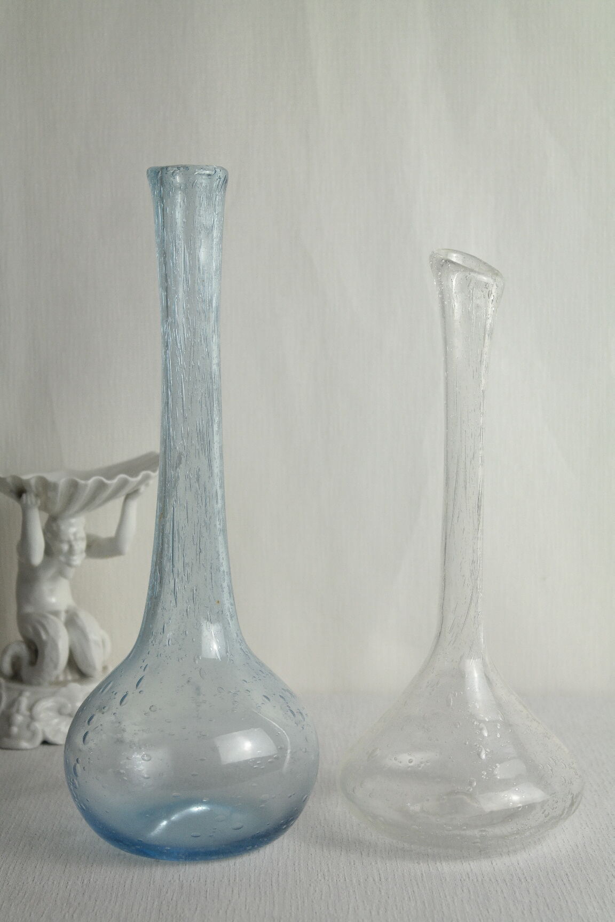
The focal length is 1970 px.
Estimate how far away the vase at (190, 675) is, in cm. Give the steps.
Edge pixels: (190, 165), (190, 861)
Actual size ≈ 37.7 cm
Apparent size = 861 − 165 = 696 px
Depth = focal length × actual size / apparent size = 1970 × 37.7 / 696 = 106.7 cm
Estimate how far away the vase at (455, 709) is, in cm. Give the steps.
Edge pixels: (501, 275), (405, 841)
Actual size ≈ 31.5 cm
Apparent size = √((501 − 405)² + (841 − 275)²) = 574 px
Depth = focal length × actual size / apparent size = 1970 × 31.5 / 574 = 108.1 cm
